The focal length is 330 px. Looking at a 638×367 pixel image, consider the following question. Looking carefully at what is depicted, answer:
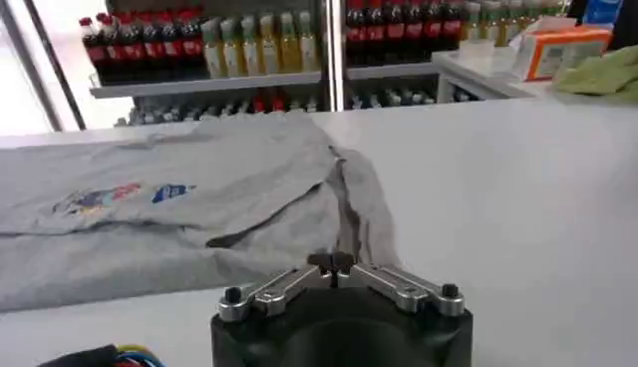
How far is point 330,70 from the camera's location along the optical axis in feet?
3.816

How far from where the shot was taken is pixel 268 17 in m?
1.210

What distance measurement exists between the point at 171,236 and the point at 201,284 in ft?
0.211

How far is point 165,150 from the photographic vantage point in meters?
0.478

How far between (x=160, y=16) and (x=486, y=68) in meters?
1.152

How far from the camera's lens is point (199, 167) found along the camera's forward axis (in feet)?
1.353

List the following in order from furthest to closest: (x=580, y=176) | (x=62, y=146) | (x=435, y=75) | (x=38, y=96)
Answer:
(x=38, y=96), (x=435, y=75), (x=62, y=146), (x=580, y=176)

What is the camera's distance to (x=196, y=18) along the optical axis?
122.0 centimetres

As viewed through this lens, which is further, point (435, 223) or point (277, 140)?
point (277, 140)

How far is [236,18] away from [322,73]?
39.8 centimetres

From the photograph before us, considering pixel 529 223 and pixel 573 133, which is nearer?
pixel 529 223

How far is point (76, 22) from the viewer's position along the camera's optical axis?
169.5 cm

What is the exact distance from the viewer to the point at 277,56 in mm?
1240

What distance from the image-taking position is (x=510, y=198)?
31.4 centimetres

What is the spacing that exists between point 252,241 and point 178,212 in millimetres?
91

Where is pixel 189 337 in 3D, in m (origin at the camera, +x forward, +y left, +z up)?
(0.202, 0.082, -0.091)

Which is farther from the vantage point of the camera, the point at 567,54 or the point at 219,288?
the point at 567,54

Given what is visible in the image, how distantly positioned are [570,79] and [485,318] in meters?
0.611

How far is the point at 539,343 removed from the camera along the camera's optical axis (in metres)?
0.184

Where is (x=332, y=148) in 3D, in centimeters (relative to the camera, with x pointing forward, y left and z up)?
(43.2, -1.3, 5.5)

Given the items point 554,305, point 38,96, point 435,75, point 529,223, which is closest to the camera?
point 554,305

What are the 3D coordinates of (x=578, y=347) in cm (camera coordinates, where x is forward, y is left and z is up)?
(18.1, -14.1, -8.7)

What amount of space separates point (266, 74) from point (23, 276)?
1132 mm
